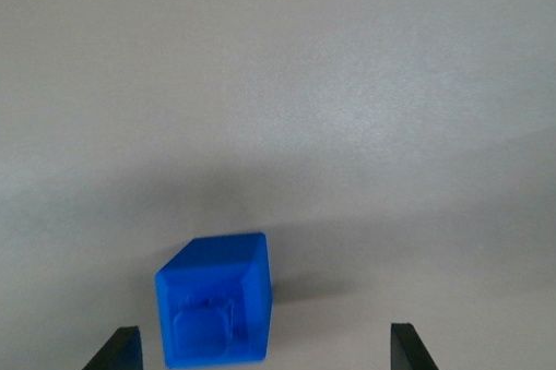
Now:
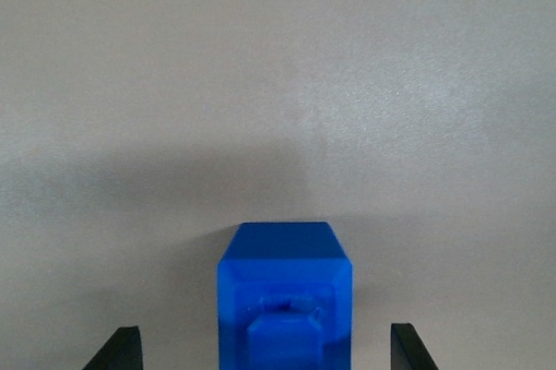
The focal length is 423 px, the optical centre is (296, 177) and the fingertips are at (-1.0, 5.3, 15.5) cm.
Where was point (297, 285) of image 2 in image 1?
[216, 285]
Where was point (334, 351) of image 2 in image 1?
[246, 335]
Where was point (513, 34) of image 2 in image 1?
[404, 62]
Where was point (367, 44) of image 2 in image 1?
[282, 83]
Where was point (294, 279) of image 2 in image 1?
[213, 281]
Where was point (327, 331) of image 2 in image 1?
[238, 319]
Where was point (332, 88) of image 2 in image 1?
[256, 122]
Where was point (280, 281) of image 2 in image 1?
[203, 283]
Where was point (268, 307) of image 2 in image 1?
[192, 304]
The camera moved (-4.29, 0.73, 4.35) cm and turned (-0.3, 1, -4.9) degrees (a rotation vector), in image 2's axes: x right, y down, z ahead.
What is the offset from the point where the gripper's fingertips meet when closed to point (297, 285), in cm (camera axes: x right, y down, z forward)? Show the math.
Same point in image 1: (216, 285)
Lens distortion: small
With the camera's turn undone = (216, 285) rotated by (0.3, -1, 4.9) degrees = (200, 275)
Disparity in x = 200 - 297 = -97 px
Pixels from centre = 200 - 296 = -96 px
Depth = (focal length × move right - pixels from centre × move ahead) / disparity = (423 × (-4.29) - (-96) × 4.35) / (-97) = (-1814.67 - (-417.6)) / (-97) = -1397.07 / (-97) = 14.4 cm
Right of the camera = (x - centre x) × depth / focal length = (297 - 296) × 14.4 / 423 = 0.0 cm
Down from the camera = (y - centre y) × depth / focal length = (285 - 177) × 14.4 / 423 = 3.7 cm
From the fingertips = (right, down, depth) - fingertips = (0.0, 3.7, 14.4) - (-1.0, 5.3, 15.5) = (1.0, -1.6, -1.1) cm
Between the fingers? maybe
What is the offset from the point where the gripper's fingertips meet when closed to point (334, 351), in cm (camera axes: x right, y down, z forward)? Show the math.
Same point in image 1: (246, 335)
Lens distortion: small
With the camera's turn undone = (246, 335) rotated by (0.3, -1, 4.9) degrees = (225, 328)
Disparity in x = 225 - 334 = -109 px
Pixels from centre = 225 - 296 = -71 px
Depth = (focal length × move right - pixels from centre × move ahead) / disparity = (423 × (-4.29) - (-71) × 4.35) / (-109) = (-1814.67 - (-308.85)) / (-109) = -1505.82 / (-109) = 13.8 cm
Right of the camera = (x - centre x) × depth / focal length = (334 - 296) × 13.8 / 423 = 1.2 cm
Down from the camera = (y - centre y) × depth / focal length = (351 - 177) × 13.8 / 423 = 5.7 cm
From the fingertips = (right, down, depth) - fingertips = (1.2, 5.7, 13.8) - (-1.0, 5.3, 15.5) = (2.2, 0.4, -1.7) cm
Between the fingers? maybe
